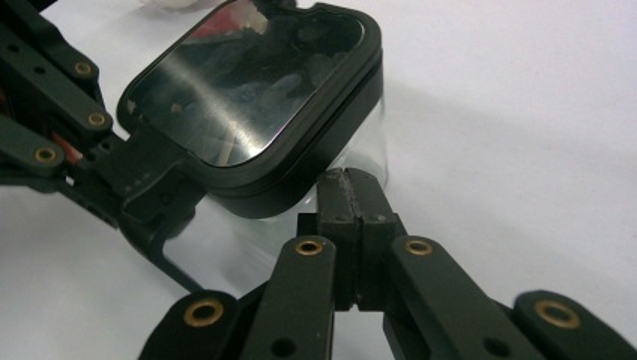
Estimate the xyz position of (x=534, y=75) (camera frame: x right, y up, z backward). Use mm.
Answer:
(122, 59, -183)

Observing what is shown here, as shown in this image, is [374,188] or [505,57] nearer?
[374,188]

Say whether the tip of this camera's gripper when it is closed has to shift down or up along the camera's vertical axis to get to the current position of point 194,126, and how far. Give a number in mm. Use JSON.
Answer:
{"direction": "up", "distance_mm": 24}

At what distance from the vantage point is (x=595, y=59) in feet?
0.588

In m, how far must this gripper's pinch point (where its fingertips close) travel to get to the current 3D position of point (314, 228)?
0.029

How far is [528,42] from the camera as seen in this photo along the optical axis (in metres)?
0.197

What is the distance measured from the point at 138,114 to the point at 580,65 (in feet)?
0.729

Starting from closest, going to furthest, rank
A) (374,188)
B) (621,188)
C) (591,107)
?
(374,188)
(621,188)
(591,107)

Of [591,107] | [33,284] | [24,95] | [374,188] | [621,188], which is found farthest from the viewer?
[33,284]

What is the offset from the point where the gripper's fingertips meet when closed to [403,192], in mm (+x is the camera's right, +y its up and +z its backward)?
(34, 0, -51)

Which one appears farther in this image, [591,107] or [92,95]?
[591,107]

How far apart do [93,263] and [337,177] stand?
16.6cm

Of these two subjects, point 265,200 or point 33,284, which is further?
point 33,284

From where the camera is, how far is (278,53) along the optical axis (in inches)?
4.60

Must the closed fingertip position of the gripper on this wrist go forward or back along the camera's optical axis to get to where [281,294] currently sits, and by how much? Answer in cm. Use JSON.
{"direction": "back", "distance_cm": 5.6}

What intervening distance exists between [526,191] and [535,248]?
2.8cm

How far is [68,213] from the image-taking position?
0.210 m

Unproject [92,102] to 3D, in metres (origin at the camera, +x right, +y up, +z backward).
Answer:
(-0.081, 0.028, -0.117)

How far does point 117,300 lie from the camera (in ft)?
0.553

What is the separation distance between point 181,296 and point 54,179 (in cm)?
8.3

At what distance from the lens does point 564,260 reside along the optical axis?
0.431ft

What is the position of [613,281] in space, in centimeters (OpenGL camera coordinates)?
(11.3, -3.9, -12.4)

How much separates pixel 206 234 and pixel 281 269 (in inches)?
4.97

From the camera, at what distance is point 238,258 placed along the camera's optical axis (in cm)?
16.5

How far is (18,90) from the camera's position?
115mm

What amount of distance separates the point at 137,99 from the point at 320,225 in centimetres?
8.6

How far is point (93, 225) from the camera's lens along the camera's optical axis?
7.85 inches
